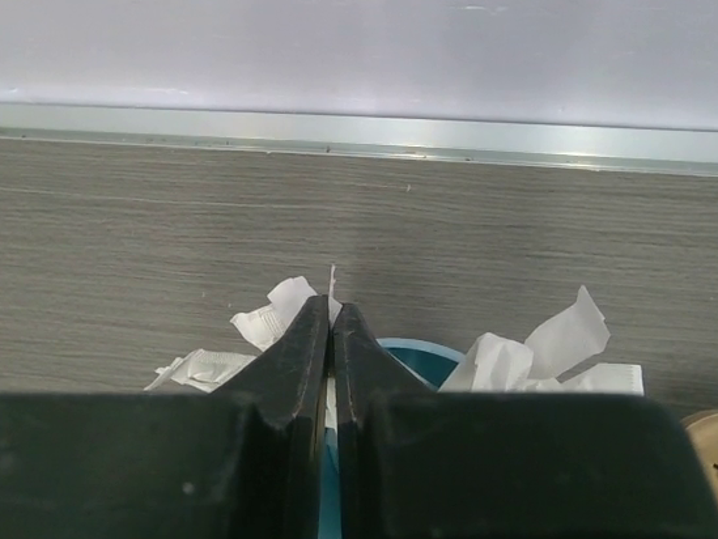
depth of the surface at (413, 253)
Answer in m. Roughly 0.337 m.
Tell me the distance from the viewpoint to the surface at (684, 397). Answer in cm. Roughly 30.3 cm.
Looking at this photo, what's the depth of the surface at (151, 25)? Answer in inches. Roughly 11.7 in.
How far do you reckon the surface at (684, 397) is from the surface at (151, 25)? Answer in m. Roughly 0.383 m.
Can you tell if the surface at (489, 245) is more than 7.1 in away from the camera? Yes.
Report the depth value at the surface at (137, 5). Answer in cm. Roughly 27.9 cm.
